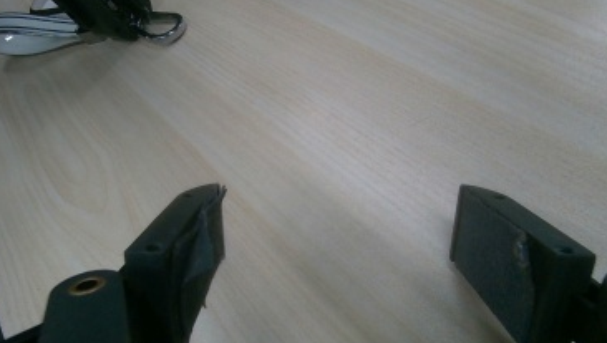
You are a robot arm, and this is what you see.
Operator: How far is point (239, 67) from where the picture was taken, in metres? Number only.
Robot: 0.173
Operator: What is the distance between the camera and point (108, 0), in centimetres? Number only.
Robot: 19.7
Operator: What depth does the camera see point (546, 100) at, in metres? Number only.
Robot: 0.121
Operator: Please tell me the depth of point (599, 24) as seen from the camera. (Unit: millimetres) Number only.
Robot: 127
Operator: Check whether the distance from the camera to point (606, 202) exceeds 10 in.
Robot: no
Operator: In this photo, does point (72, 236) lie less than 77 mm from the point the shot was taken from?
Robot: no
